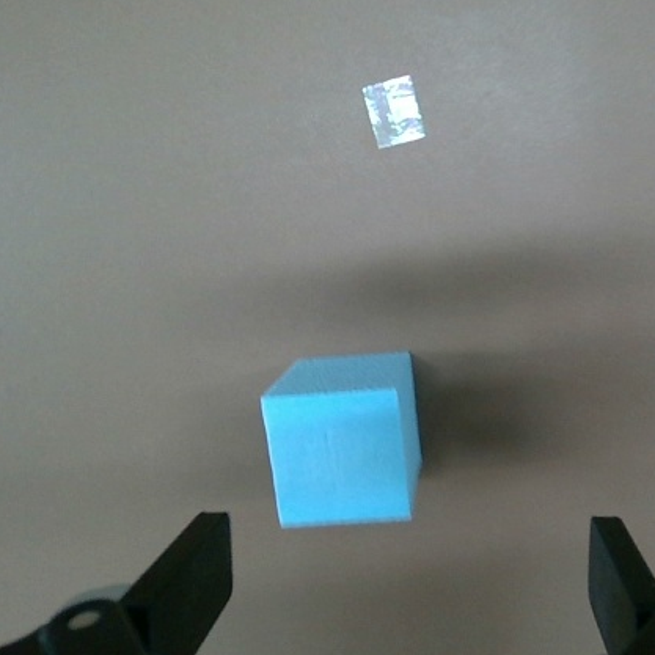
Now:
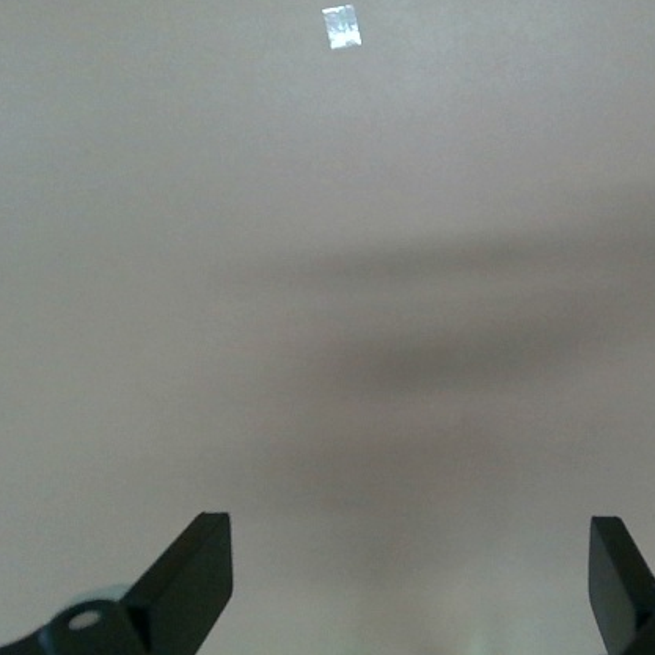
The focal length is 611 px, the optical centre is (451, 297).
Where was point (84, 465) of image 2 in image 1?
out of view
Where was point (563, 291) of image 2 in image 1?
out of view
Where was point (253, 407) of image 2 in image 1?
out of view
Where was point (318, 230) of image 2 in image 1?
hidden
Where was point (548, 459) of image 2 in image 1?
out of view
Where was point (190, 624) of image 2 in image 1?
on the gripper
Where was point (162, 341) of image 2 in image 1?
hidden
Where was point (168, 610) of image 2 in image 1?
on the gripper
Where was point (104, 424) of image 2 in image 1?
out of view
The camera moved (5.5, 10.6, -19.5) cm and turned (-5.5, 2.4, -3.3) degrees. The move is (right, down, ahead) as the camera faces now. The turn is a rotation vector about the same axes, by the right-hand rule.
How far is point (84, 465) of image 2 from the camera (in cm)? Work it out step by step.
Same point in image 1: out of view, so can't triangulate
Depth by eye ≈ 57.9 cm
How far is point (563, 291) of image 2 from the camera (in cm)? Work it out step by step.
Same point in image 1: out of view, so can't triangulate
Depth by eye ≈ 54.0 cm
